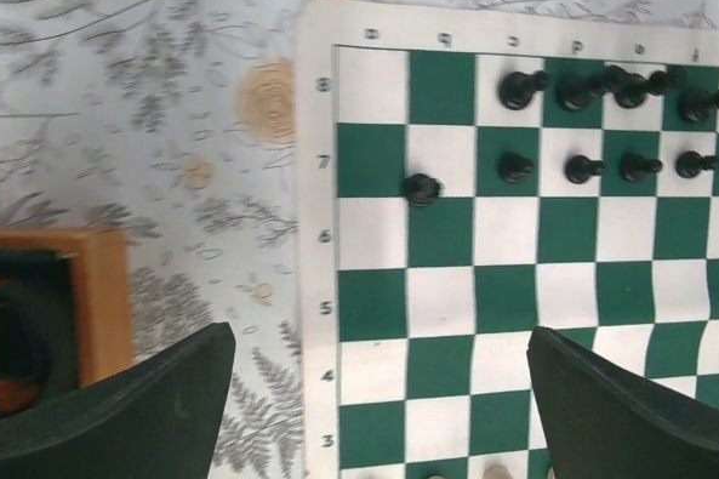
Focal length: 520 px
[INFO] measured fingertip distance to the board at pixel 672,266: 0.232 m
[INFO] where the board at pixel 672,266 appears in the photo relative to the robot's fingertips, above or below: above
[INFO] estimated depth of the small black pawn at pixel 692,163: 0.291 m
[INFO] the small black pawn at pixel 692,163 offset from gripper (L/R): 0.172 m right
